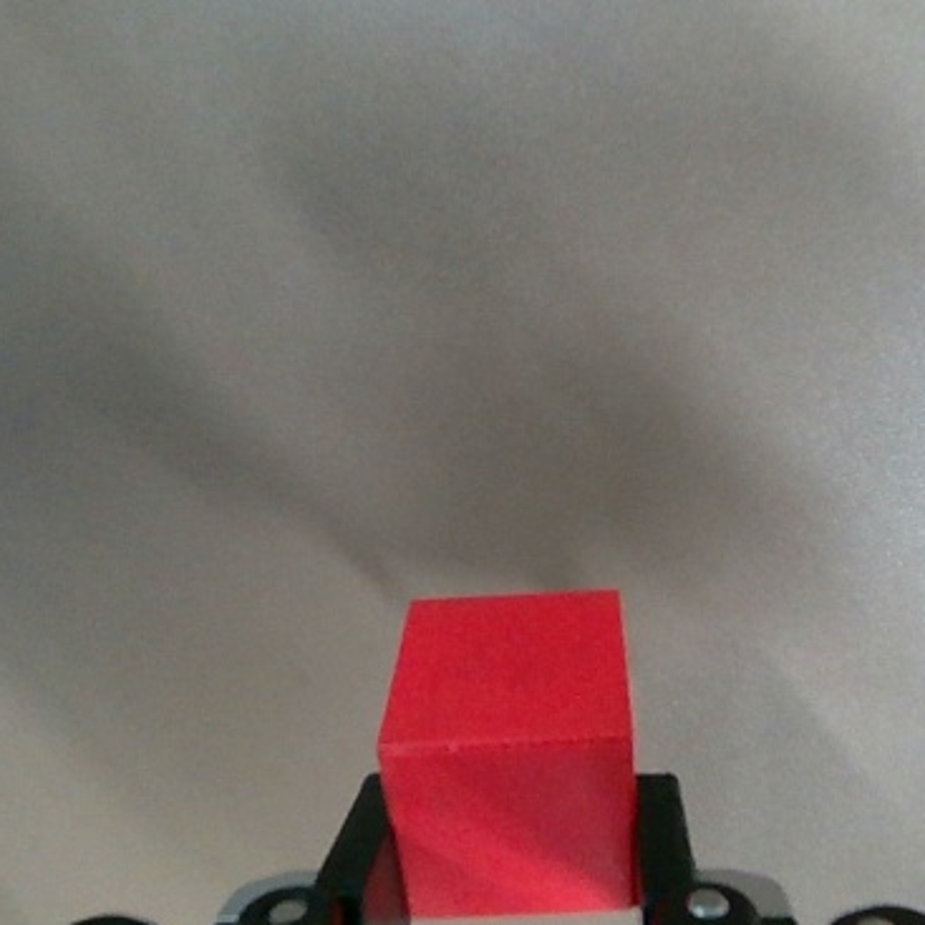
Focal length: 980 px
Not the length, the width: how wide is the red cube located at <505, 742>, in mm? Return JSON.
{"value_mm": 33}

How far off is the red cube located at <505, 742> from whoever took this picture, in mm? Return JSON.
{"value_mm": 127}

